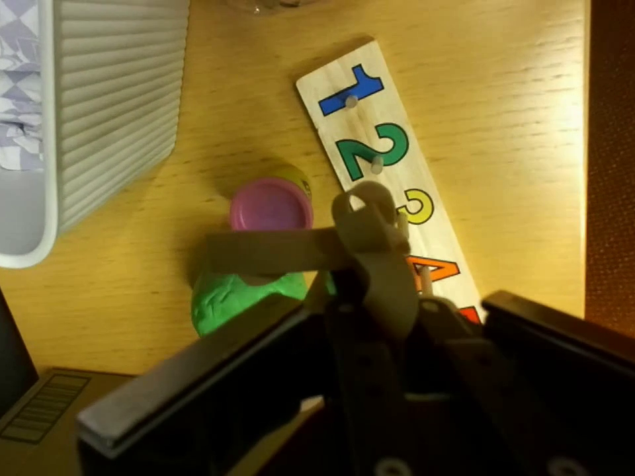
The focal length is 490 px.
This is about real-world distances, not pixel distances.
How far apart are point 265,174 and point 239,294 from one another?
3.57 inches

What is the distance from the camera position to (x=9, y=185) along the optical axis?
260 millimetres

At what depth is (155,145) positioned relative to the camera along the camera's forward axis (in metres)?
0.295

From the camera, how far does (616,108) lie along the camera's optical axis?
1.446ft

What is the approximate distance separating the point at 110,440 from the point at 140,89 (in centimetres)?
21.6

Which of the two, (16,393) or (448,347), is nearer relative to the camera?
(448,347)

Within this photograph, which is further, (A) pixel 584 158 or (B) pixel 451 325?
(A) pixel 584 158

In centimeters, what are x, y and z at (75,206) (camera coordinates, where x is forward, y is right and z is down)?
(20.8, -10.7, -1.4)

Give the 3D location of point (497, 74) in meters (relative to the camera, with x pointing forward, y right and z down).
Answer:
(0.299, 0.107, -0.098)

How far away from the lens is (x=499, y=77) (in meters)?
0.300

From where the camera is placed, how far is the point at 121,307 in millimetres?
401

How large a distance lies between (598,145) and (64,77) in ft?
1.448

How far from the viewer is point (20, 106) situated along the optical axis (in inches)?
10.47

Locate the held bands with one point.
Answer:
[281,252]

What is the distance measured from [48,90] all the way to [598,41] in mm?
468

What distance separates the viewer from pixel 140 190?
356 mm

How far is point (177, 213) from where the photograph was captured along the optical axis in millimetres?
360

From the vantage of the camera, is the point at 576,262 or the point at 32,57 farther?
the point at 576,262
